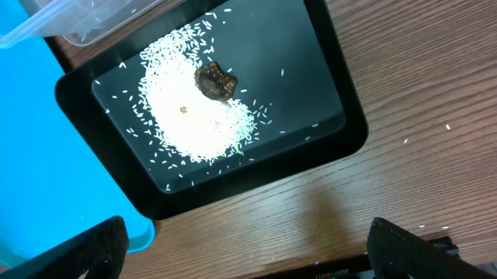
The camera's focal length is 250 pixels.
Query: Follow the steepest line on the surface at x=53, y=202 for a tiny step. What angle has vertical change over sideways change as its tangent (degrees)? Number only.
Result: 0
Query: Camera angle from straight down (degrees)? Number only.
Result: 24
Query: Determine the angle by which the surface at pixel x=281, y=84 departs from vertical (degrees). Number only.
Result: 89
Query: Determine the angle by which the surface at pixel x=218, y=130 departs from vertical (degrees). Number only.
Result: 87
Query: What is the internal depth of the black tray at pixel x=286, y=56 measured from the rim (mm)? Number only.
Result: 34
